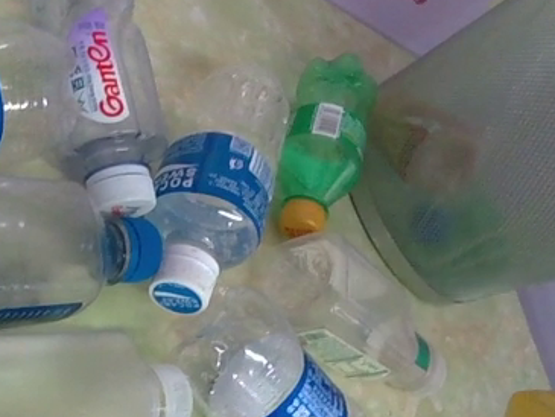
Measured from the camera, point (517,174) is 43.9 centimetres away.
Point (321,124) has a depth from the camera of 42.4 centimetres.
Comparing how far point (99,238) and point (548,184) are from the camera, the nearer is point (99,238).
The z-distance from the camera to point (339,98) is 44.6 centimetres.
Measured from the camera, the farther of point (279,315) and point (520,367) is point (520,367).
